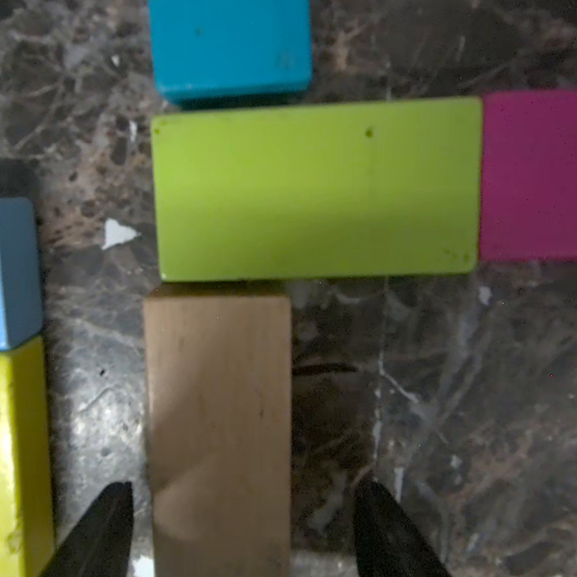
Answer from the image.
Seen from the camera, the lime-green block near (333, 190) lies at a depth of 8.1 cm.
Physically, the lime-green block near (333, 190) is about 6.0 cm in length.
